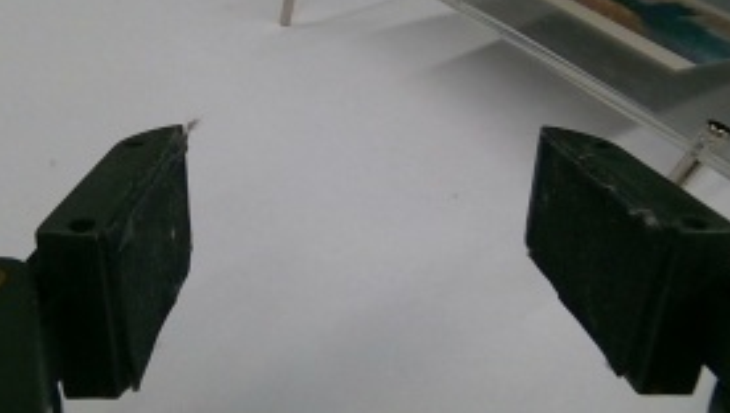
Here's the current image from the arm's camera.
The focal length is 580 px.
### Which would the camera see as farther away: the point at x=620, y=96 or the point at x=244, y=38?
The point at x=244, y=38

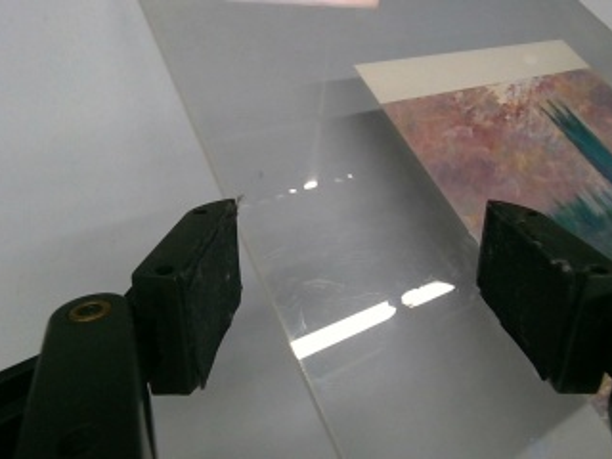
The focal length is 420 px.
### Which would the camera see as farther away: the point at x=524, y=218 or the point at x=161, y=178?
The point at x=161, y=178

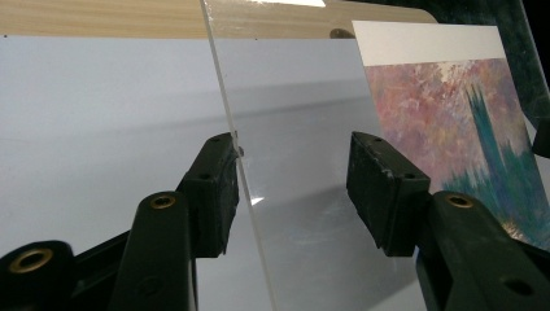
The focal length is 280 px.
### Which would the camera see as farther away: the point at x=62, y=121 or the point at x=238, y=42?
The point at x=238, y=42

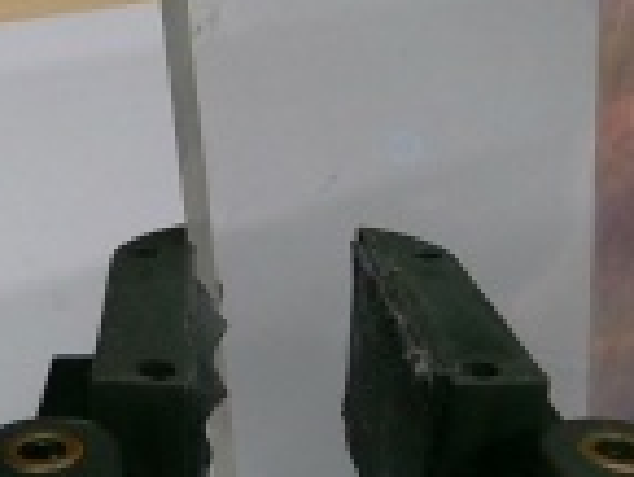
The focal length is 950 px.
### Which would the camera see as farther away: the point at x=54, y=277 or the point at x=448, y=291?
The point at x=54, y=277

